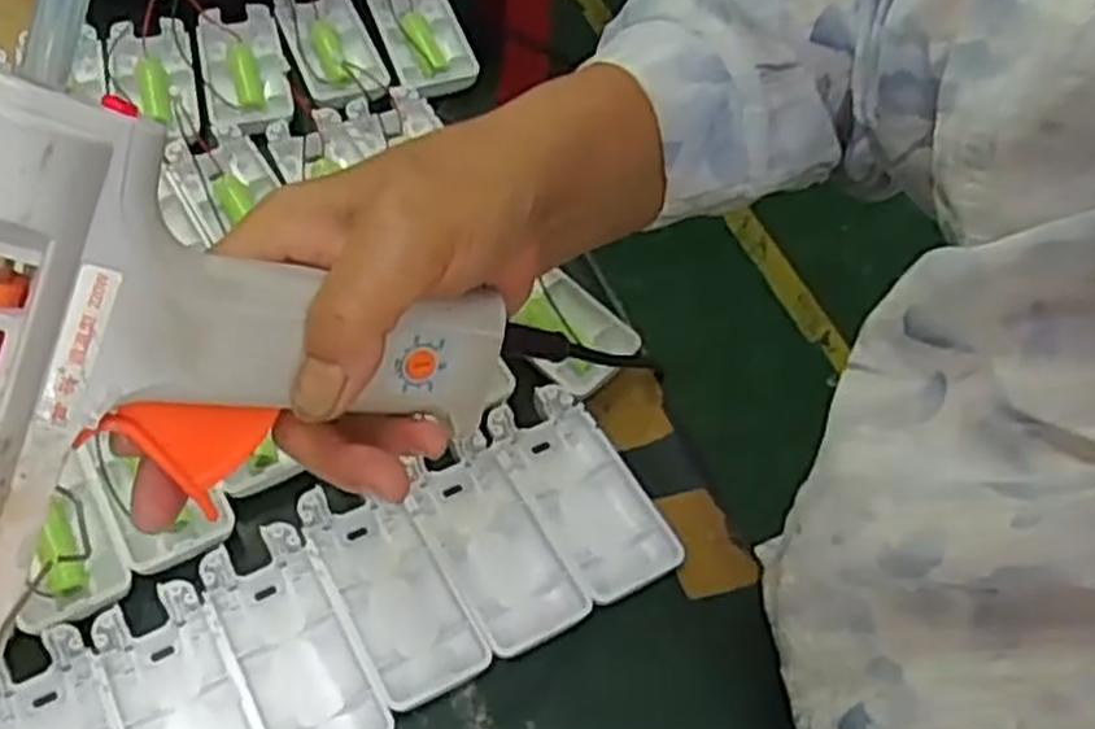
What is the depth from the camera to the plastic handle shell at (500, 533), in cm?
40.3
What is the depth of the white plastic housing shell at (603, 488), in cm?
41.8
